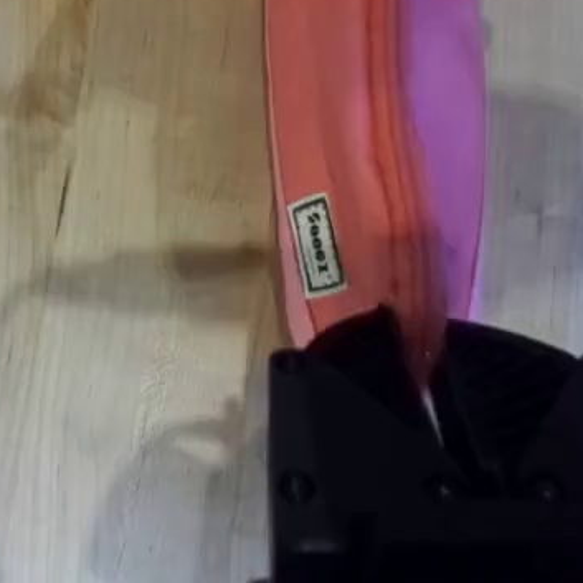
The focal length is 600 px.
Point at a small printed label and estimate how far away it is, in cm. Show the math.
Pixel: (314, 268)
Endpoints: (306, 198), (326, 293)
Size in pixels = sqrt((326 - 306)**2 + (293 - 198)**2) = 97 px
Physical size ~ 3.5 cm
Depth = focal length * physical size / size in pixels = 600 * 3.5 / 97 = 21.6 cm
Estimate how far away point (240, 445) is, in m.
0.25
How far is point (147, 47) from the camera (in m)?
0.27
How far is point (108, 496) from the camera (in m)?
0.25
